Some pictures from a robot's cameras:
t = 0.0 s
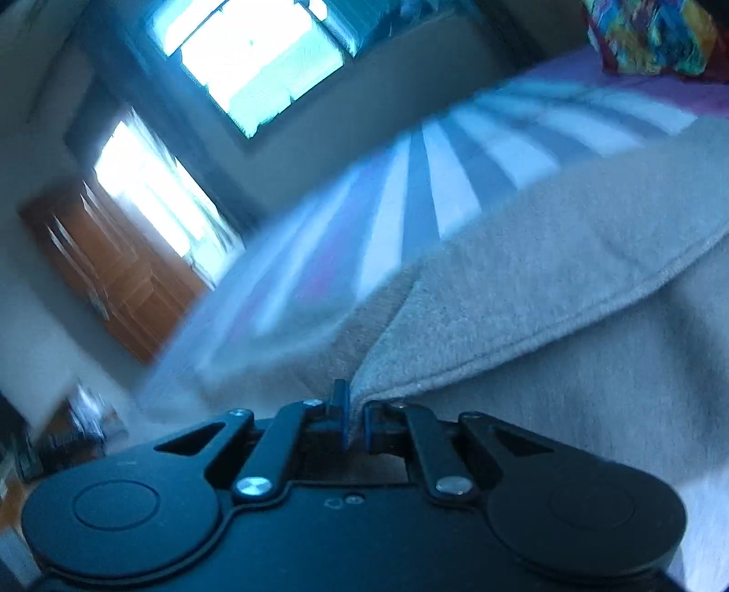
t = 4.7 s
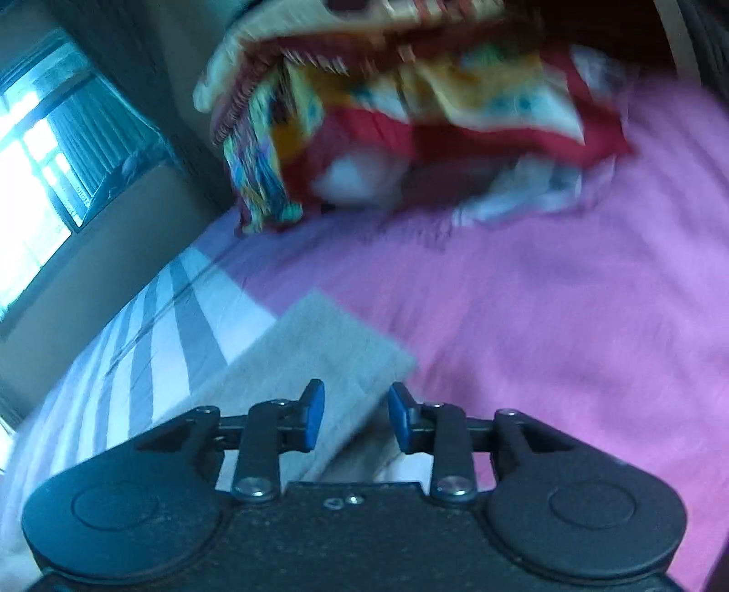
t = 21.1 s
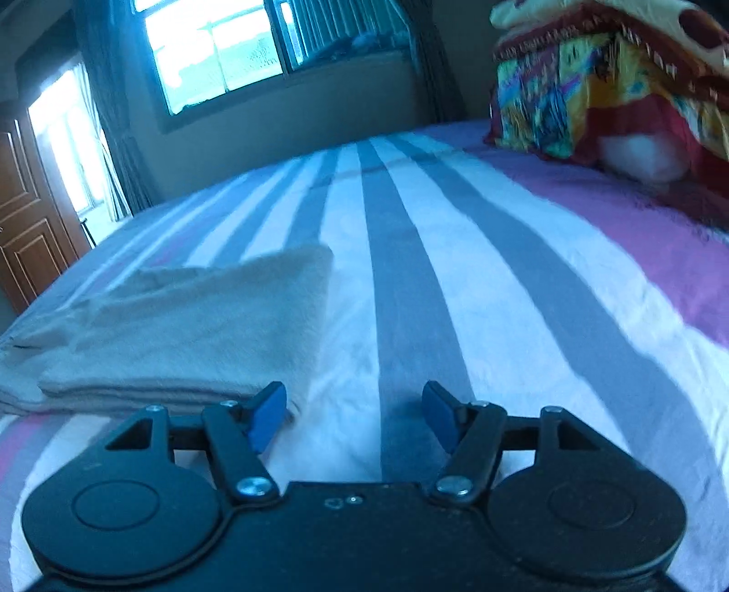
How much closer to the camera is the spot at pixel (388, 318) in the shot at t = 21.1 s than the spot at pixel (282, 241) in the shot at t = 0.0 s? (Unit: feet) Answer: 2.6 feet
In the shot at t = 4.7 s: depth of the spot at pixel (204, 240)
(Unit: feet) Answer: 3.4 feet
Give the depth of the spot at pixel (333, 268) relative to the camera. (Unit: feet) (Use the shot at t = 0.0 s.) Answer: 1.7 feet
